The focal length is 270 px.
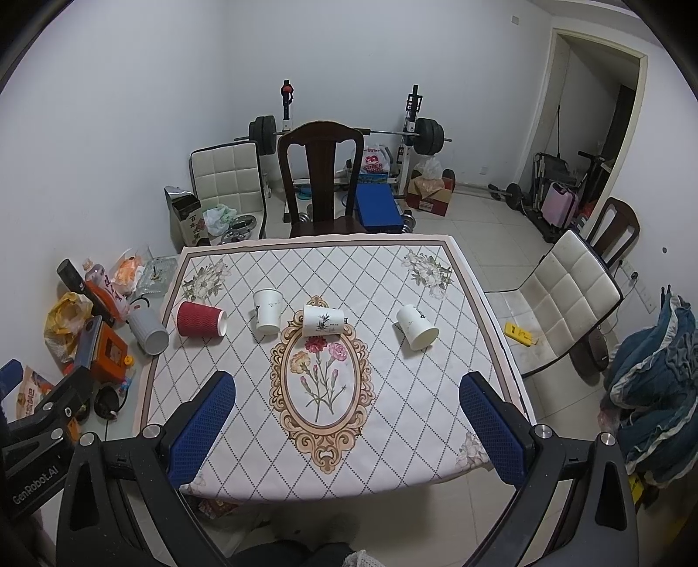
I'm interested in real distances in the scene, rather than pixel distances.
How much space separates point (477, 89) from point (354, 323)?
8.350 feet

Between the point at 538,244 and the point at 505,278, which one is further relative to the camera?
the point at 538,244

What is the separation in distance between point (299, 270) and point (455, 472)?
0.619 metres

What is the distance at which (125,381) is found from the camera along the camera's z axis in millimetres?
466

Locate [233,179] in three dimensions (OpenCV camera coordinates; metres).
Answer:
(-0.623, -0.636, 1.276)

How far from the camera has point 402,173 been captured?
2137 mm

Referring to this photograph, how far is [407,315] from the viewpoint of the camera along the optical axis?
580mm

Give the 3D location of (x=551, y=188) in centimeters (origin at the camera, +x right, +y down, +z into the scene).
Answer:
(206.7, -108.9, 198.1)

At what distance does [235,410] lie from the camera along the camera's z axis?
475 mm

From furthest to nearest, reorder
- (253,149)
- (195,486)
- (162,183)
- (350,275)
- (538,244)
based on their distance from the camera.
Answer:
(538,244) → (253,149) → (162,183) → (350,275) → (195,486)

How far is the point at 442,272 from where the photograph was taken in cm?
74.3

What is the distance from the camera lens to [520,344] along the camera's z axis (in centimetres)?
92.8

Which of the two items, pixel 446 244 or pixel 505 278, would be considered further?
pixel 505 278

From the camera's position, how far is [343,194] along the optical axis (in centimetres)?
218.6

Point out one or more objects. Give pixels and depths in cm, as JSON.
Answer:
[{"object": "table", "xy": [392, 414], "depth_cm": 48.9}, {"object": "white padded chair", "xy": [562, 305], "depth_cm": 85.5}, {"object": "red ribbed cup", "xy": [201, 319], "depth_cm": 53.1}, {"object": "plain white cup", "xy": [416, 327], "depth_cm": 55.0}, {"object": "grey ribbed cup", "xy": [149, 332], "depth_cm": 48.7}]

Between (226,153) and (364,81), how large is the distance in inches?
53.38

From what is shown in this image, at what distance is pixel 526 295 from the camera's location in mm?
1056

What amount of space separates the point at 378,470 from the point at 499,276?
1.797m
